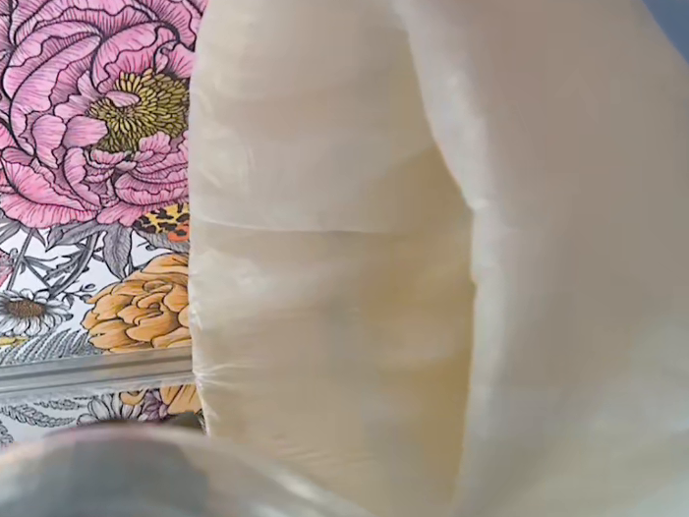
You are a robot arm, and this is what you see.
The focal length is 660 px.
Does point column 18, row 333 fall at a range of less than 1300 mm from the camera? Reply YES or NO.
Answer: YES.
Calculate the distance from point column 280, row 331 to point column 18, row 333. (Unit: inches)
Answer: Approximately 21.2 in.
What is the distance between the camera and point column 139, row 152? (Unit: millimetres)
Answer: It's about 589 mm away.
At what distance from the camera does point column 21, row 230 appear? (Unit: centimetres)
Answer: It's about 61.9 cm away.
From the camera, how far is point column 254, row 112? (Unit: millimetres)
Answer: It's roughly 338 mm from the lens.
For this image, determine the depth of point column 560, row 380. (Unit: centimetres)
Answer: Maybe 15.0 cm.
